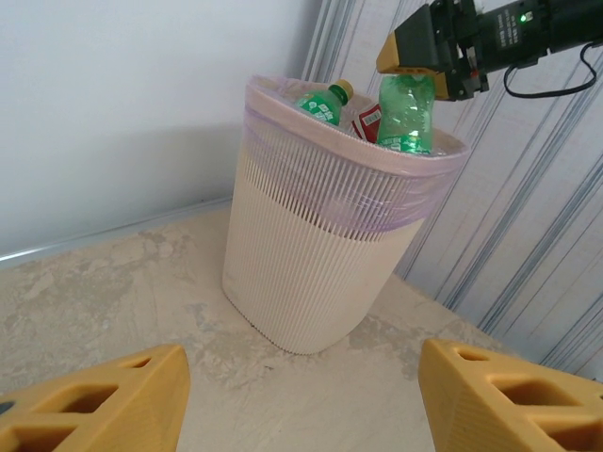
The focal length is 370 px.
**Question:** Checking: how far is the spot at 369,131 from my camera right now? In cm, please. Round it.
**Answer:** 51

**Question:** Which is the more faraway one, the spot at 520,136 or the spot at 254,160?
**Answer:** spot at 520,136

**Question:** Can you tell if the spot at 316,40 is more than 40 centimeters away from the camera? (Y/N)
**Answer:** Y

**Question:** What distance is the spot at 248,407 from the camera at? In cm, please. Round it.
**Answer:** 41

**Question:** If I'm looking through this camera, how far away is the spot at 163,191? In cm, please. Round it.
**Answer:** 74

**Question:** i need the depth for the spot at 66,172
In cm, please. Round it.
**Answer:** 58

